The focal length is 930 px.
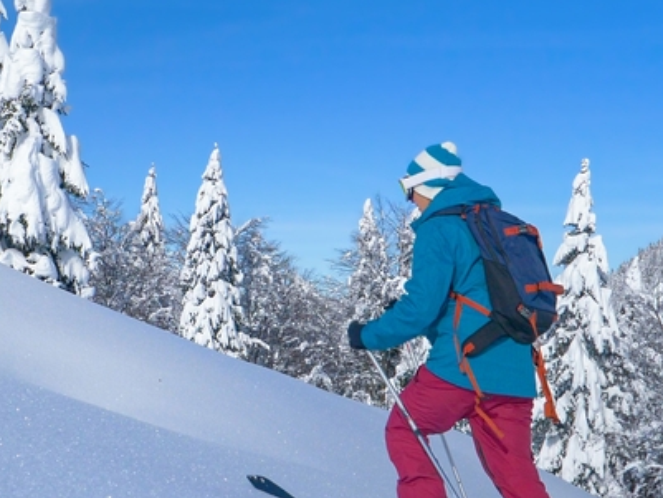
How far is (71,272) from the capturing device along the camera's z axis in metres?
20.7

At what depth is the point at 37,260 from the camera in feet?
66.0

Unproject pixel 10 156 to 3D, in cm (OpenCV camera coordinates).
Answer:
(-727, -209, 2026)

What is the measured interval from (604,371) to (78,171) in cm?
1463

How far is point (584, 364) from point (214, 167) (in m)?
16.1

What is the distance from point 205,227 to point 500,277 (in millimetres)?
30144

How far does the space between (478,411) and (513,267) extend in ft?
2.12

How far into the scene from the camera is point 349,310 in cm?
4034

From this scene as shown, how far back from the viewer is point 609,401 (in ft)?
84.8

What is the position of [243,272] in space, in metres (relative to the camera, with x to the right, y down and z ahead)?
(-3.77, 0.96, 38.81)

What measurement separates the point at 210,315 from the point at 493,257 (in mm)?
29154

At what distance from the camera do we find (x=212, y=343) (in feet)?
108

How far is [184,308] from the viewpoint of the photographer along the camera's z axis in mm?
33303

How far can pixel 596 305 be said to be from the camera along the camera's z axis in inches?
970

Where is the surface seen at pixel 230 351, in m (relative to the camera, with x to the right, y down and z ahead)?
(-3.69, 3.67, 33.08)

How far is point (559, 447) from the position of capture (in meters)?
25.3

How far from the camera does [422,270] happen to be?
417 centimetres
